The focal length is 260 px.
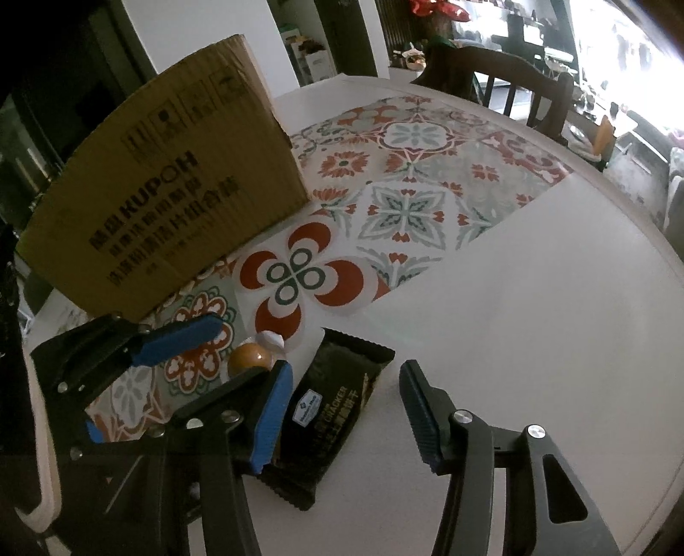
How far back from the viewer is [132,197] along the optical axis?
0.395 feet

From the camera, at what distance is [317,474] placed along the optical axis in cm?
10.2

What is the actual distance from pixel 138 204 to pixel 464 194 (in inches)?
9.23

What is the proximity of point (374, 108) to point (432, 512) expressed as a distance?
42.3cm

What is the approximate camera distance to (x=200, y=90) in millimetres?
99

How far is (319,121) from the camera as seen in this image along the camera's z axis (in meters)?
0.314

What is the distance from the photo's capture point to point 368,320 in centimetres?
14.5

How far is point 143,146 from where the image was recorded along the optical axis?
0.103 m

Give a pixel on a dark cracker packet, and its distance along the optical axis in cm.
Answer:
(331, 411), 11.5 cm

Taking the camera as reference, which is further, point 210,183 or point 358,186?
point 358,186

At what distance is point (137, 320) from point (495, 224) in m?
0.309

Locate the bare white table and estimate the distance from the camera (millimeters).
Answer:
(535, 300), 126 millimeters

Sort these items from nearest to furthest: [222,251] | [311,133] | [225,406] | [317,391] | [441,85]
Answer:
[225,406]
[317,391]
[222,251]
[311,133]
[441,85]

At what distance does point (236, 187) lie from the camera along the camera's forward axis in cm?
16.1

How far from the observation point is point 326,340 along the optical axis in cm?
13.5

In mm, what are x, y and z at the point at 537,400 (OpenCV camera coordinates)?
(96, 54, 99)

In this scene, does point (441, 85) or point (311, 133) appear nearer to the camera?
point (311, 133)

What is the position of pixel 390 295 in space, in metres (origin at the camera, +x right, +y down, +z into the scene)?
(0.025, 0.000, 0.150)

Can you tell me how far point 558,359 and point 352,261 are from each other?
141 millimetres
